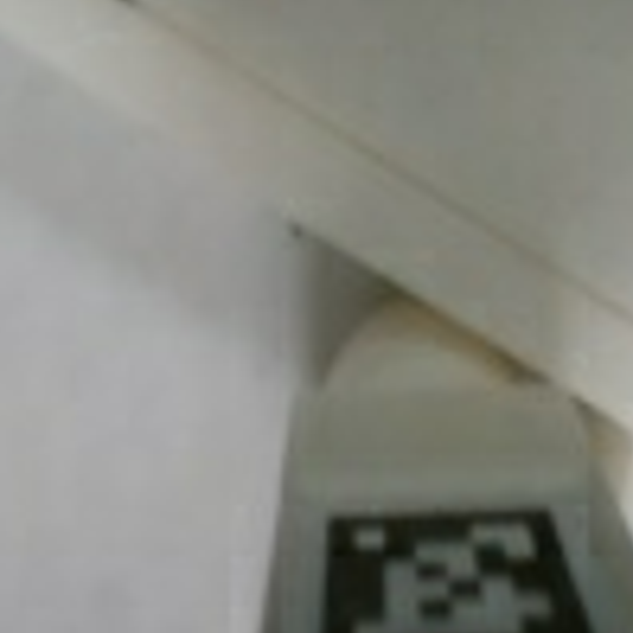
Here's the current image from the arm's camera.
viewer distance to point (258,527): 0.143 meters.
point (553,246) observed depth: 0.112 meters.
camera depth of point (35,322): 0.143 meters.
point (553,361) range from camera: 0.115 meters.
